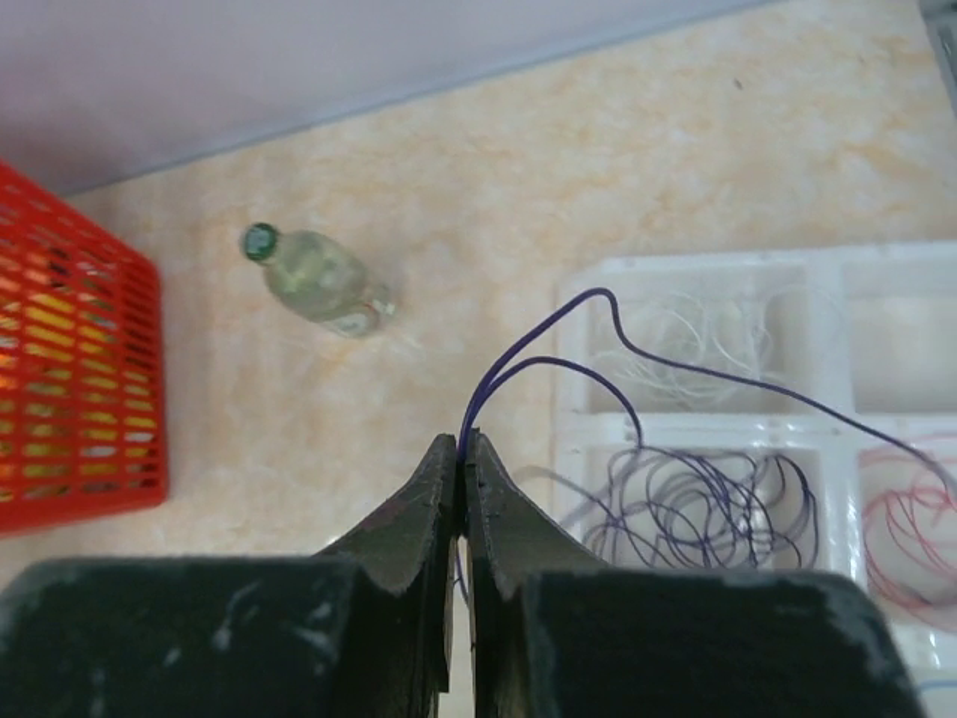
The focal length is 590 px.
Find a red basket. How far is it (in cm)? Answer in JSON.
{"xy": [81, 347], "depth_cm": 48.7}
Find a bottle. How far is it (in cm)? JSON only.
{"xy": [314, 275], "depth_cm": 42.7}
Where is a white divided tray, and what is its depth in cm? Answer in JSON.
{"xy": [719, 313], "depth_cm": 45.2}
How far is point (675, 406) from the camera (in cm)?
45.2
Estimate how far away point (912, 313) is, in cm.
42.7
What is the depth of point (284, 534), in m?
0.526
